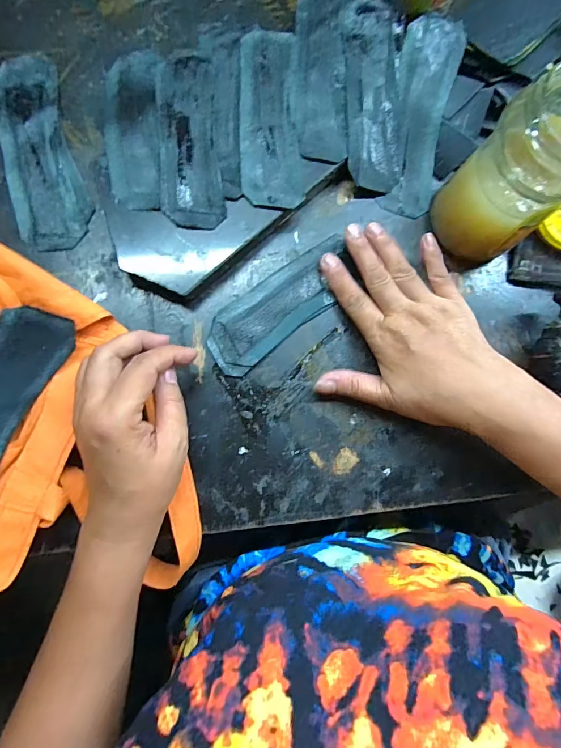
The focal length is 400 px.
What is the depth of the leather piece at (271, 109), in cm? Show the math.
Edge pixels: (261, 30), (274, 207)
Physical size ≈ 14.4 cm
Size in pixels = √((274 - 261)² + (207 - 30)²) = 177 px
Depth = focal length × physical size / size in pixels = 400 × 14.4 / 177 = 32.5 cm
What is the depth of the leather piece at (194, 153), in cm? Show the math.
Edge pixels: (181, 55), (199, 230)
Physical size ≈ 14.0 cm
Size in pixels = √((199 - 181)² + (230 - 55)²) = 176 px
Depth = focal length × physical size / size in pixels = 400 × 14.0 / 176 = 31.8 cm
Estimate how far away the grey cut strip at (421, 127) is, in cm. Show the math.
Edge pixels: (440, 15), (397, 214)
Physical size ≈ 17.3 cm
Size in pixels = √((440 - 397)² + (214 - 15)²) = 204 px
Depth = focal length × physical size / size in pixels = 400 × 17.3 / 204 = 33.9 cm
